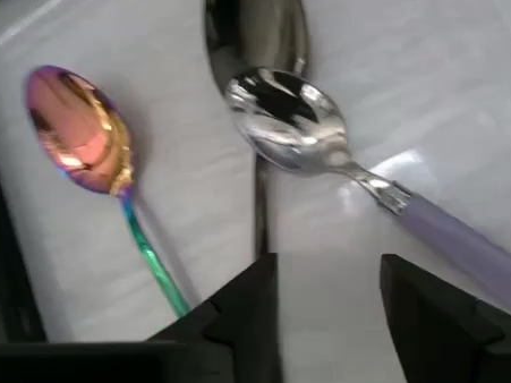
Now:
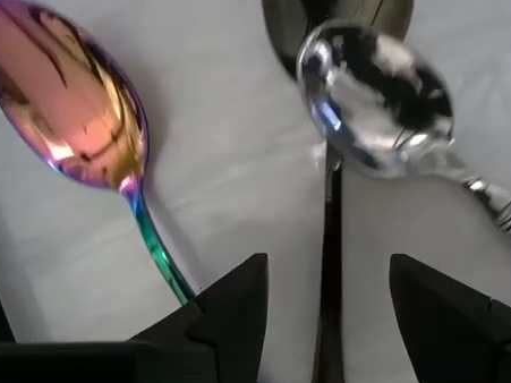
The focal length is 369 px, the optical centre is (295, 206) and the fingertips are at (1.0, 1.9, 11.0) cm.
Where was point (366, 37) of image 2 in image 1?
[271, 73]
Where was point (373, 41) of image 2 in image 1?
[277, 75]
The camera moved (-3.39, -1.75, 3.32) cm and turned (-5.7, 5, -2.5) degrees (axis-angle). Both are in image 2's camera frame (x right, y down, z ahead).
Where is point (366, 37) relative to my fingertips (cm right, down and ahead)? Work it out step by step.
Same point in image 1: (271, 73)
Lens distortion: small
Corrected for the turn = (271, 73) rotated by (5.7, -5, 2.5) degrees = (244, 27)
Parallax in x = 244 - 366 = -122 px
Pixels from centre = 244 - 295 = -51 px
Depth = (focal length * move right - pixels from centre * move ahead) / parallax = (369 * (-3.39) - (-51) * 3.32) / (-122) = (-1250.91 - (-169.32)) / (-122) = -1081.59 / (-122) = 8.9 cm
Right of the camera = (x - centre x) * depth / focal length = (366 - 295) * 8.9 / 369 = 1.7 cm
Down from the camera = (y - centre y) * depth / focal length = (37 - 206) * 8.9 / 369 = -4.1 cm
Offset = (right, down, depth) - fingertips = (1.7, -4.1, 8.9) - (1.0, 1.9, 11.0) = (0.7, -6.0, -2.1) cm
Would closing now pinch that exact spot? no
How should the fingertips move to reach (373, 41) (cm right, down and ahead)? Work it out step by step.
Same point in image 1: (277, 75)
Lens distortion: small
Corrected for the turn = (277, 75) rotated by (5.7, -5, 2.5) degrees = (250, 29)
Parallax in x = 250 - 373 = -123 px
Pixels from centre = 250 - 295 = -45 px
Depth = (focal length * move right - pixels from centre * move ahead) / parallax = (369 * (-3.39) - (-45) * 3.32) / (-123) = (-1250.91 - (-149.4)) / (-123) = -1101.51 / (-123) = 9.0 cm
Right of the camera = (x - centre x) * depth / focal length = (373 - 295) * 9.0 / 369 = 1.9 cm
Down from the camera = (y - centre y) * depth / focal length = (41 - 206) * 9.0 / 369 = -4.0 cm
Offset = (right, down, depth) - fingertips = (1.9, -4.0, 9.0) - (1.0, 1.9, 11.0) = (0.9, -5.9, -2.0) cm
Would closing now pinch that exact spot? no
